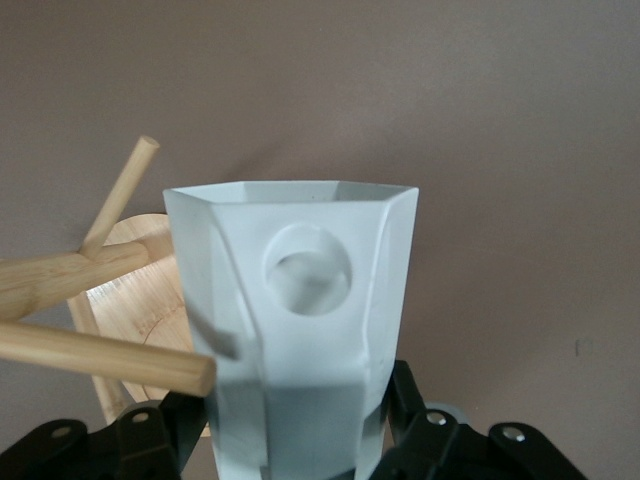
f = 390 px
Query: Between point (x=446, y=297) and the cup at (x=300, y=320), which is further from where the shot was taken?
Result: Point (x=446, y=297).
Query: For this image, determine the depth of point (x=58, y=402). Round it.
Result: About 14in.
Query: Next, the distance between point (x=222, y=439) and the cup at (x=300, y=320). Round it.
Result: About 2in.
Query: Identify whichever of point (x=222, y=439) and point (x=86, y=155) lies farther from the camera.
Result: Point (x=86, y=155).
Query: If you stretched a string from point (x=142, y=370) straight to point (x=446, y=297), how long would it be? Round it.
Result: About 15in.
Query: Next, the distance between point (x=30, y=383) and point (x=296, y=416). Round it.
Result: About 13in.
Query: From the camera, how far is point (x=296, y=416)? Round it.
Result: About 5in.
